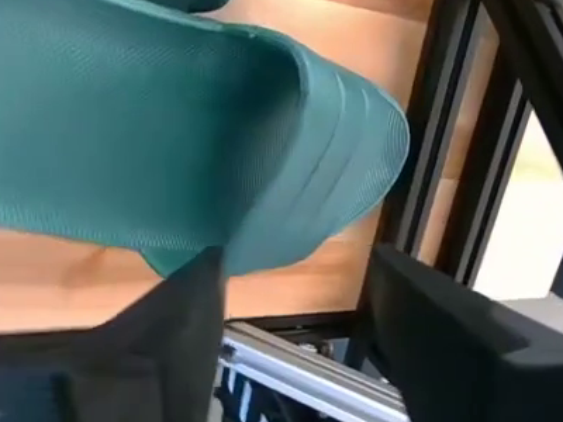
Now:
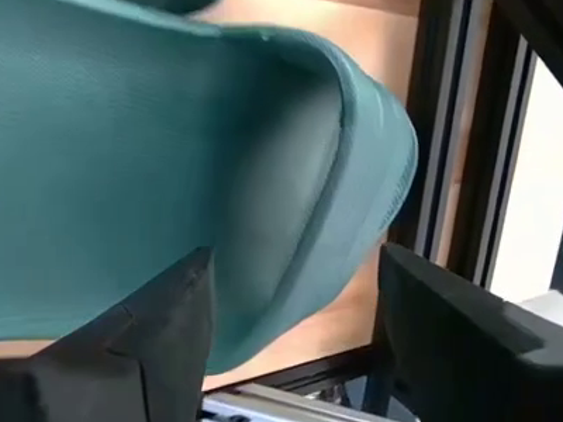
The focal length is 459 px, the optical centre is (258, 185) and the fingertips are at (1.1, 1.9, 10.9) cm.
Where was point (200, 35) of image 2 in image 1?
[207, 30]
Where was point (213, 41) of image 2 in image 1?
[217, 35]
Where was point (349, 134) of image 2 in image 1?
[300, 121]
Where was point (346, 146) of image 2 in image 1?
[296, 131]
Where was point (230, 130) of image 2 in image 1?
[229, 108]
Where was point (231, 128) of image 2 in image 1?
[230, 107]
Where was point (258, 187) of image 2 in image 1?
[256, 156]
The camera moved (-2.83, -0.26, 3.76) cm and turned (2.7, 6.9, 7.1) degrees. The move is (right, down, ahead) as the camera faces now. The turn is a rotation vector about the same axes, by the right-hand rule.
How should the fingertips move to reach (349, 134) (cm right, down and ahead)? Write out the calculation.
Same point in image 1: (300, 121)
Lens distortion: small
Without the rotation = (300, 121) rotated by (-2.7, -6.9, -7.1) degrees = (238, 142)
Parallax in x = 238 - 349 = -111 px
Pixels from centre = 238 - 258 = -20 px
Depth = (focal length · move right - pixels from centre · move ahead) / parallax = (459 · (-2.83) - (-20) · 3.76) / (-111) = (-1298.97 - (-75.2)) / (-111) = -1223.77 / (-111) = 11.0 cm
Right of the camera = (x - centre x) · depth / focal length = (349 - 258) · 11.0 / 459 = 2.2 cm
Down from the camera = (y - centre y) · depth / focal length = (134 - 185) · 11.0 / 459 = -1.2 cm
Offset = (right, down, depth) - fingertips = (2.2, -1.2, 11.0) - (1.1, 1.9, 10.9) = (1.1, -3.1, 0.1) cm
Between the fingers? no
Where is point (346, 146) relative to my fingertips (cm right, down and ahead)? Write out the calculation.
Same point in image 1: (296, 131)
Lens distortion: small
Without the rotation = (296, 131) rotated by (-2.7, -6.9, -7.1) degrees = (235, 152)
Parallax in x = 235 - 346 = -111 px
Pixels from centre = 235 - 258 = -23 px
Depth = (focal length · move right - pixels from centre · move ahead) / parallax = (459 · (-2.83) - (-23) · 3.76) / (-111) = (-1298.97 - (-86.48)) / (-111) = -1212.49 / (-111) = 10.9 cm
Right of the camera = (x - centre x) · depth / focal length = (346 - 258) · 10.9 / 459 = 2.1 cm
Down from the camera = (y - centre y) · depth / focal length = (146 - 185) · 10.9 / 459 = -0.9 cm
Offset = (right, down, depth) - fingertips = (2.1, -0.9, 10.9) - (1.1, 1.9, 10.9) = (1.0, -2.8, 0.0) cm
Between the fingers? no
